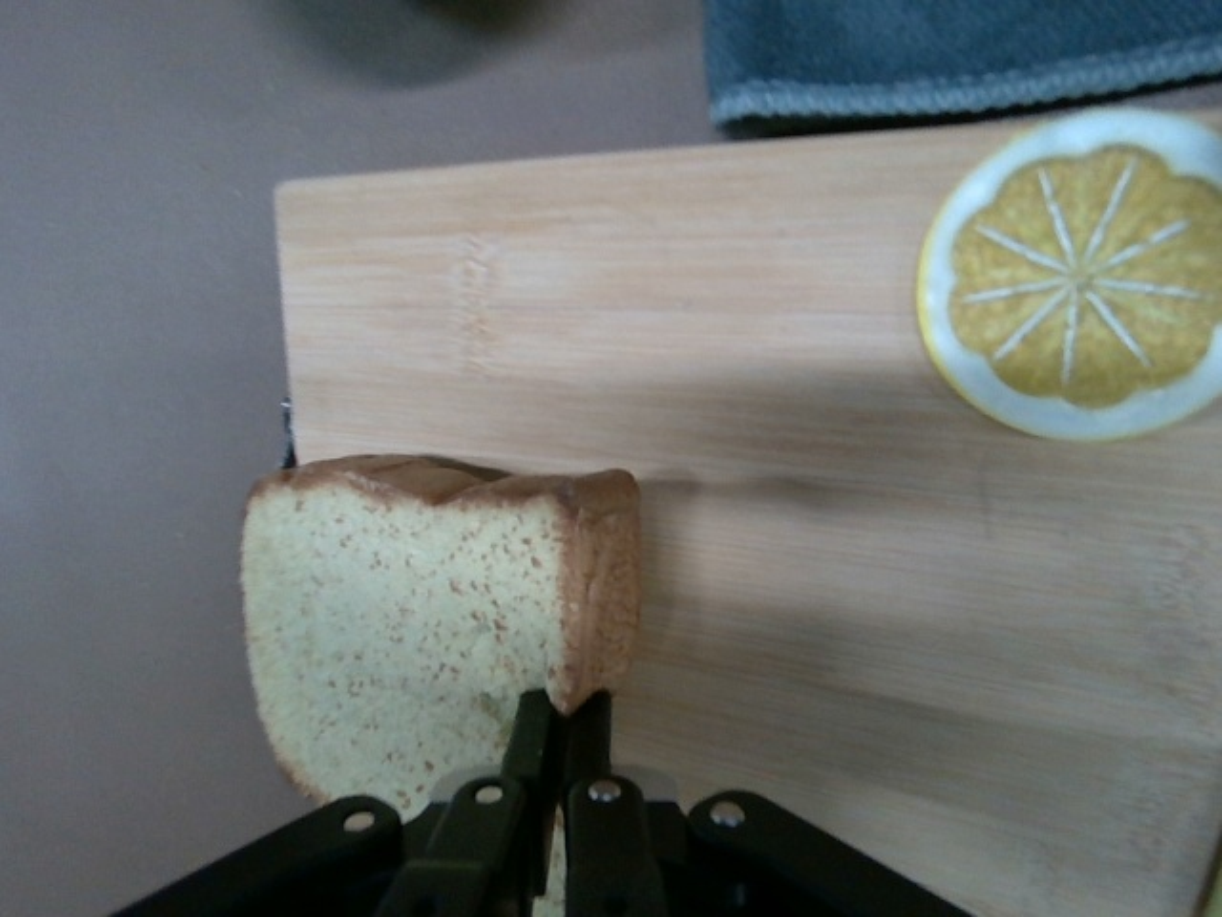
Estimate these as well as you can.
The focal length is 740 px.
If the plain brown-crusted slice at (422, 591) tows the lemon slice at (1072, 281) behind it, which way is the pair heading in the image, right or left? Left
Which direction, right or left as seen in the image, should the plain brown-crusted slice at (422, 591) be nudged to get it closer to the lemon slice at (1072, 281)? Right
